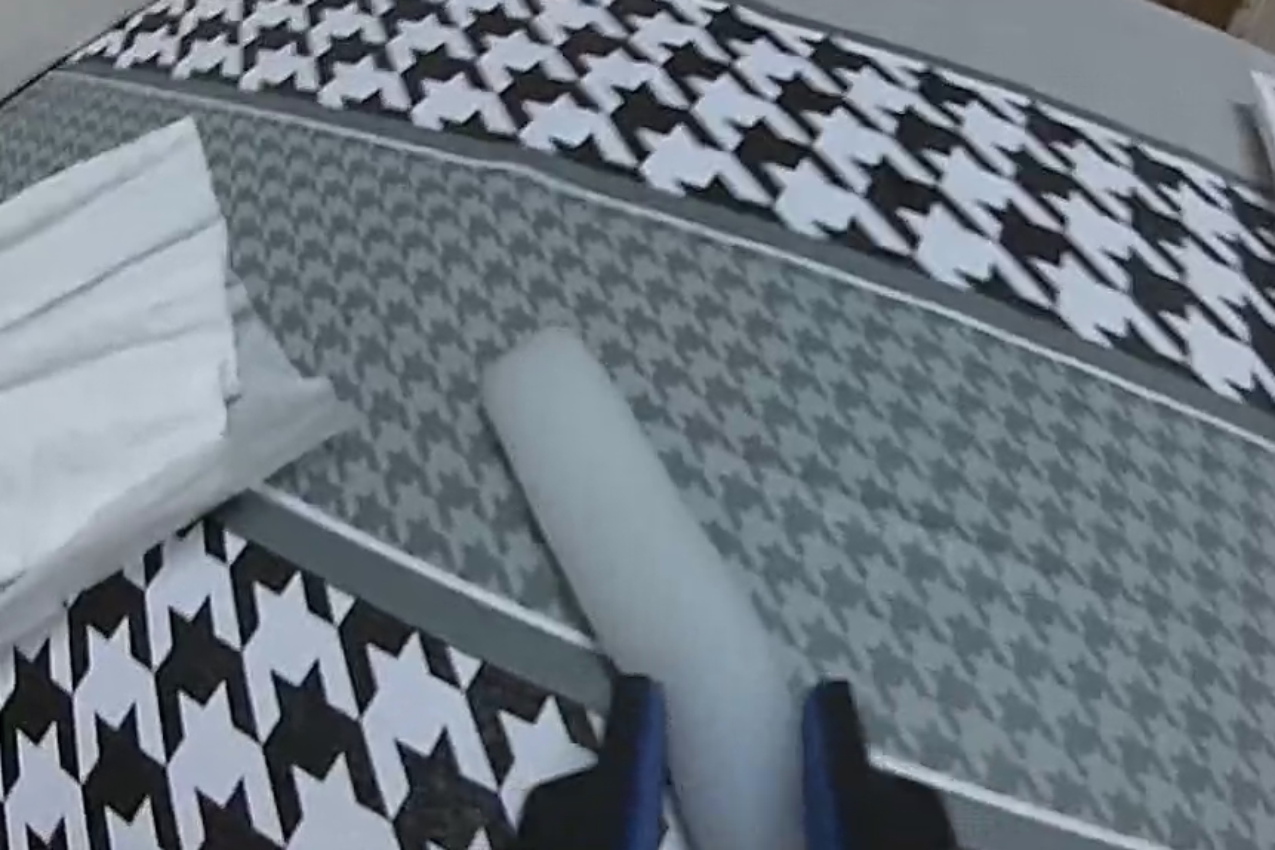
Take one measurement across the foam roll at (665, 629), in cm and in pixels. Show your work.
Real size ≈ 2.2 cm
Opposite edges: (610, 656), (747, 592)
Apparent size = sqrt((747 - 610)^2 + (656 - 592)^2) = 151 px
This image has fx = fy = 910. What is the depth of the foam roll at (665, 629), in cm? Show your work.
Depth = focal length * real size / apparent size = 910 * 2.2 / 151 = 13.3 cm
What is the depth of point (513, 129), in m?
0.226
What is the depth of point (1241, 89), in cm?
31.6
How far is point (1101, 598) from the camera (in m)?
0.153
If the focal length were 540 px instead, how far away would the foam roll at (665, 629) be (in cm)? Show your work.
Depth = focal length * real size / apparent size = 540 * 2.2 / 151 = 7.9 cm
